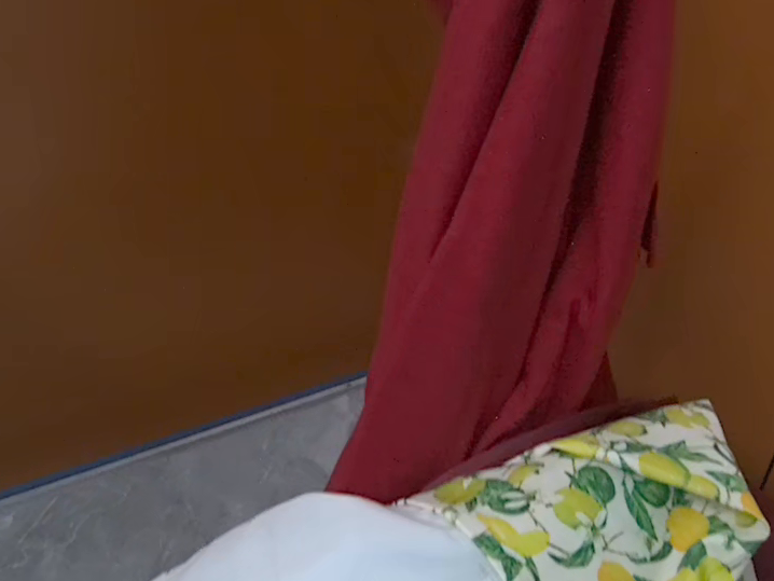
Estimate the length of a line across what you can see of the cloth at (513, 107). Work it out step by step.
Real size ~ 10.2 cm
Edge pixels: (429, 96), (662, 129)
Size in pixels = sqrt((662 - 429)**2 + (129 - 96)**2) = 235 px
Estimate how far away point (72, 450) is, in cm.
60.5
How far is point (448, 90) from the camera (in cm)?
29.3
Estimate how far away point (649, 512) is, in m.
0.331
